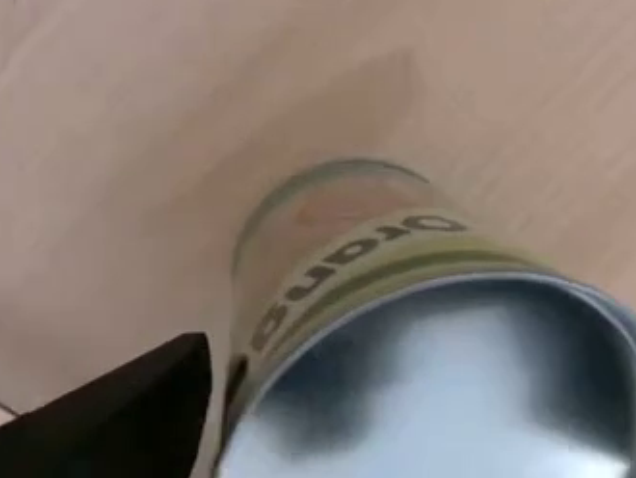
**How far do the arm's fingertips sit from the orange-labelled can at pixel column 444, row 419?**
about 15mm

